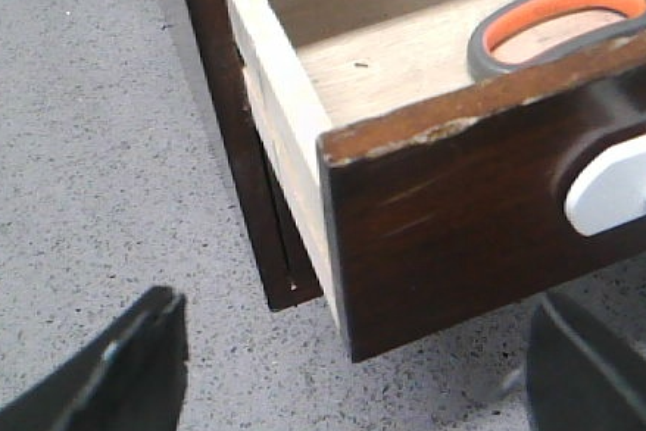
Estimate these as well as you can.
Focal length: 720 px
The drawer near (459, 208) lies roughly 1.9 inches from the fingertips.
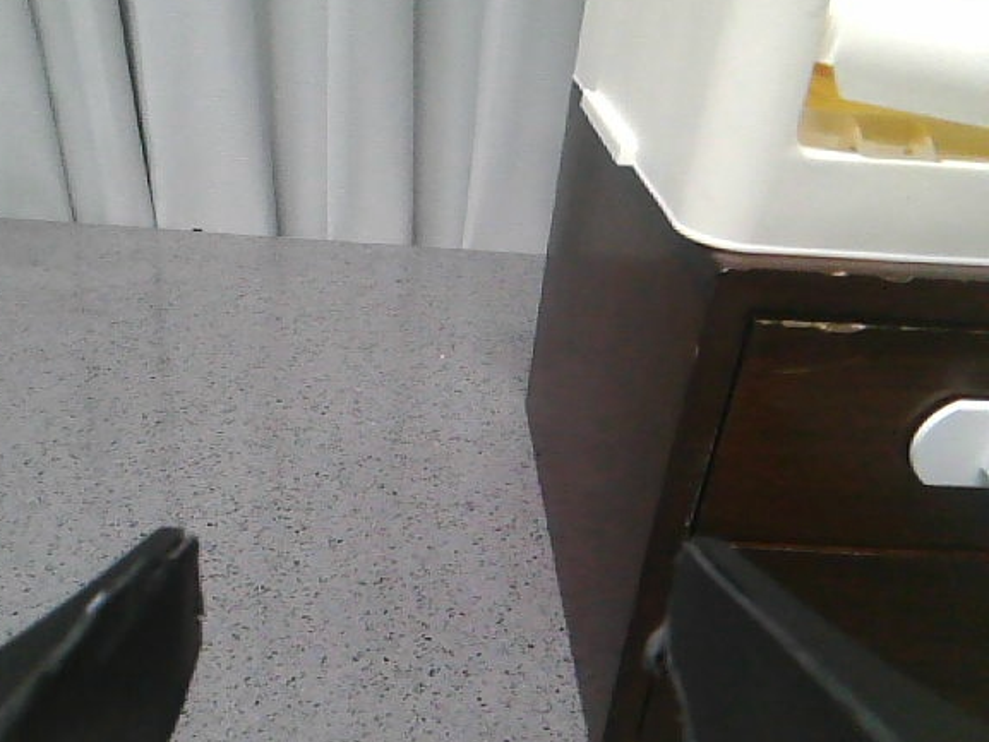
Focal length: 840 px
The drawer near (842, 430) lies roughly 7.0 inches from the fingertips.
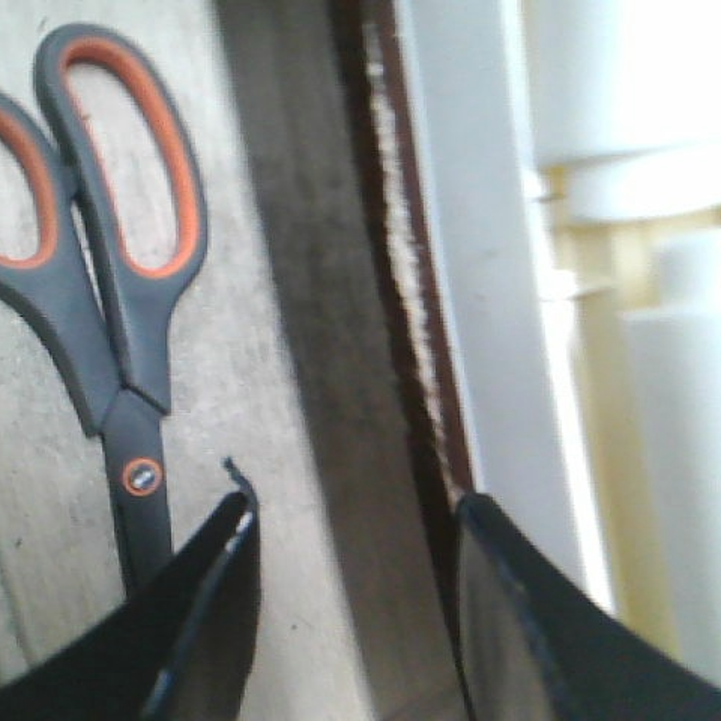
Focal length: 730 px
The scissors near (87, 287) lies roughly 5.0 inches from the fingertips.
